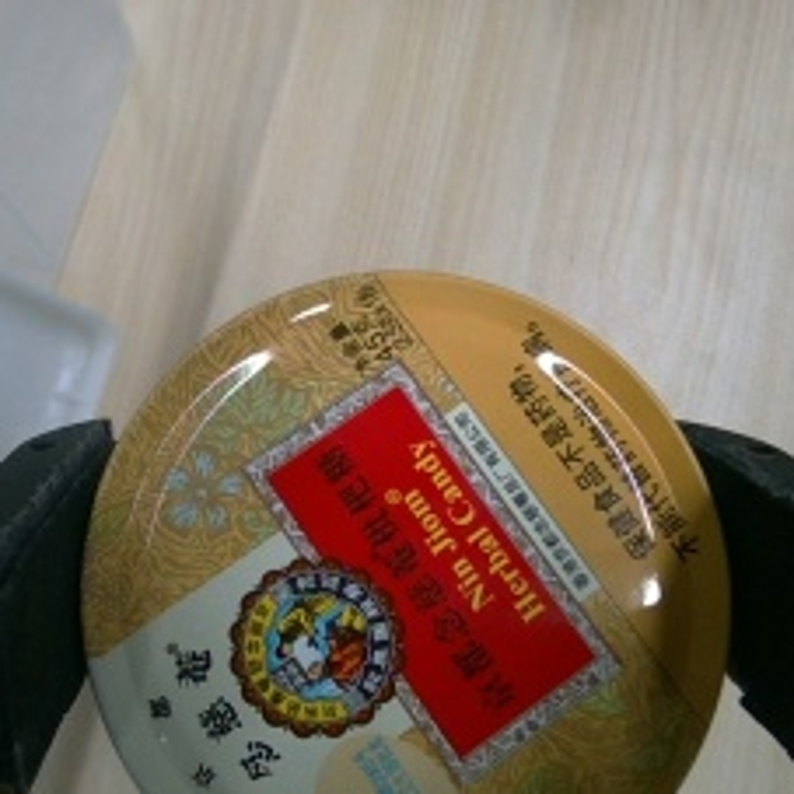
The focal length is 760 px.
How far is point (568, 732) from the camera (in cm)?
7.6
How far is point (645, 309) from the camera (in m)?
0.22
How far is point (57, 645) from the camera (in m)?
0.08
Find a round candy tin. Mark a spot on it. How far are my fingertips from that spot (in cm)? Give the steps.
Where the fingertips would meet: at (386, 470), depth ≈ 11.4 cm
Round candy tin: at (407, 575), depth ≈ 7.8 cm
Ahead = object depth − fingertip depth = 7.8 − 11.4 = -3.6 cm
Right of the fingertips ≈ -0.1 cm
Down from the fingertips ≈ 0.8 cm
Total distance = √(ahead² + right² + down²) = √((-3.6)² + (-0.1)² + 0.8²) = 3.7 cm
